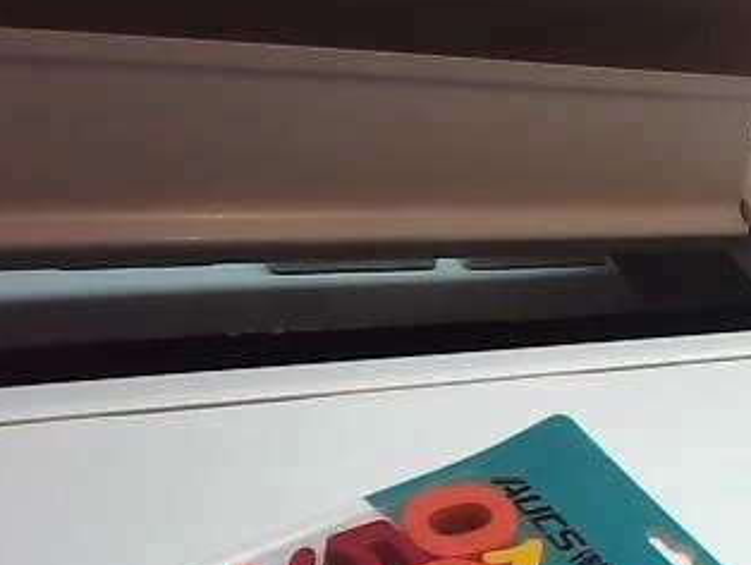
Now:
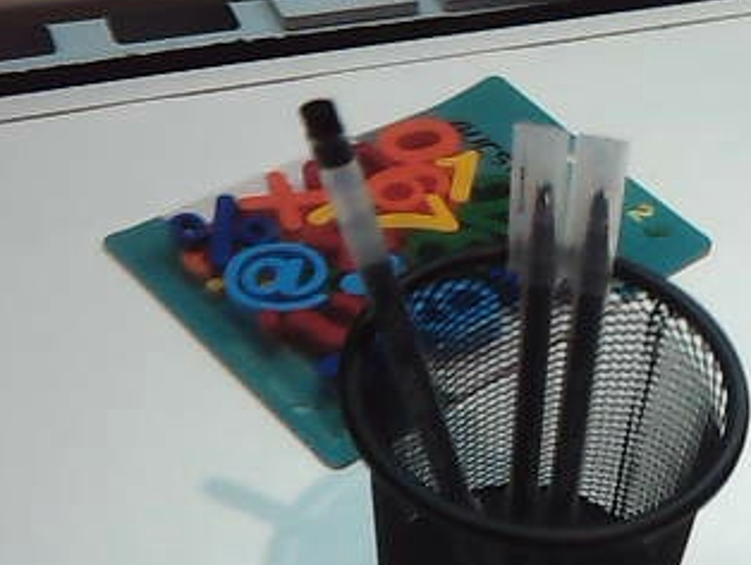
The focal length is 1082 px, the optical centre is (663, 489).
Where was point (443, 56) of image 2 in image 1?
[484, 378]
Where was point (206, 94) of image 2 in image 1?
[159, 414]
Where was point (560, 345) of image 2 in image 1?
out of view
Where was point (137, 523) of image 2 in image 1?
out of view
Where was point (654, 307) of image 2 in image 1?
out of view
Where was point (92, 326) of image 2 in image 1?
out of view
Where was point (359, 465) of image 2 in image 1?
out of view
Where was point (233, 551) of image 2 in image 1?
out of view
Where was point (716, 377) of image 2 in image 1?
out of view
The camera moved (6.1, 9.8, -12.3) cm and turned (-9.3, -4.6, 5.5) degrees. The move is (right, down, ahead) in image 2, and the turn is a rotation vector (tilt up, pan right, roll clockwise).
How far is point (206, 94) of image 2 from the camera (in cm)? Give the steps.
Match in image 1: (159, 414)
Lens distortion: small
Without the rotation = (159, 414) rotated by (9.3, 4.6, -5.5) degrees = (239, 284)
Disparity in y = 284 − 94 = 190 px
Pixels from centre = 284 − 489 = -205 px
Depth = (focal length × move down − pixels from centre × move ahead) / disparity = (1082 × 9.8 − (-205) × (-12.3)) / 190 = (10603.6 − 2521.5) / 190 = 8082.1 / 190 = 42.5 cm
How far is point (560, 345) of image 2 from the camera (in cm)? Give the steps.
Match in image 1: out of view, so can't triangulate
Estimated depth ≈ 27.1 cm
